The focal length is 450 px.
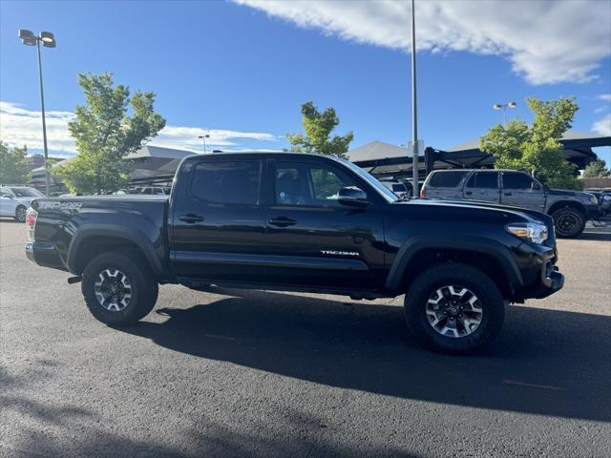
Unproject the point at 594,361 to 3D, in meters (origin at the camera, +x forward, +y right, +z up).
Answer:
(4.07, 2.60, -1.19)

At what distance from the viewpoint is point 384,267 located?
170 inches

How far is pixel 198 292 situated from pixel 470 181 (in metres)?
9.93

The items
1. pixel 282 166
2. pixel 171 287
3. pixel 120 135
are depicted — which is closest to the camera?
pixel 282 166

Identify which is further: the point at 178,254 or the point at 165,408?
the point at 178,254

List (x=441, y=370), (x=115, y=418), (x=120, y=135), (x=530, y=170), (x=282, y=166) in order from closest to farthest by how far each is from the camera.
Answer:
(x=115, y=418) → (x=441, y=370) → (x=282, y=166) → (x=530, y=170) → (x=120, y=135)

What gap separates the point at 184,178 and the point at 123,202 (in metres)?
0.75

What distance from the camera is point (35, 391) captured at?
3523 mm

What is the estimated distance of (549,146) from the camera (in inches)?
728

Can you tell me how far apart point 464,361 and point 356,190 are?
1.86 metres

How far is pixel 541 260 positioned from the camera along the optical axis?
4094 millimetres

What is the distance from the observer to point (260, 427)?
119 inches

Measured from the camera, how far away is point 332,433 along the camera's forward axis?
2938 millimetres

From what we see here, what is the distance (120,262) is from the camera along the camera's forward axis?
5.04m

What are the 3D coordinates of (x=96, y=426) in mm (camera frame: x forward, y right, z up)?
(3027, -1397, -1320)

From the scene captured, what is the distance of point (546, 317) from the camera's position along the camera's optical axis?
5.38 meters

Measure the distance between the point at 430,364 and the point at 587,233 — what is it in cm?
1354

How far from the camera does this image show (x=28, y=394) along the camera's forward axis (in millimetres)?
3482

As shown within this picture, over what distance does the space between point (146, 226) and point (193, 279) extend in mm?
764

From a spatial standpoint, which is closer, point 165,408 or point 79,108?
point 165,408

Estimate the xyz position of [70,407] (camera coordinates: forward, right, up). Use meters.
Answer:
(3.28, -1.71, -1.30)

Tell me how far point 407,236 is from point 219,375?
6.87ft

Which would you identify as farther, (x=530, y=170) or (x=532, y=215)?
(x=530, y=170)
